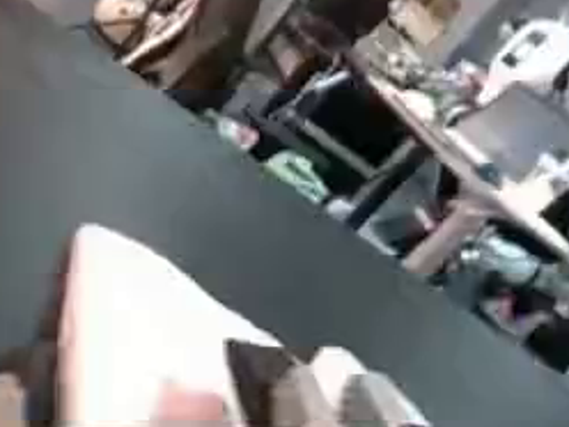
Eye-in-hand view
The point at (297, 30) is at a depth of 2490 mm.
The z-distance from the camera to the point at (198, 216) is 431 mm.
In the real scene, the point at (304, 347) and the point at (297, 30) are separated by 2196 mm, point to point.
Measured from the camera, the farther of the point at (274, 244) and the point at (556, 37) is the point at (556, 37).
The estimated depth of the point at (510, 148) from the camera is 2139 mm.
Relative to the camera, the point at (398, 322) sits at a depth of 535 mm.
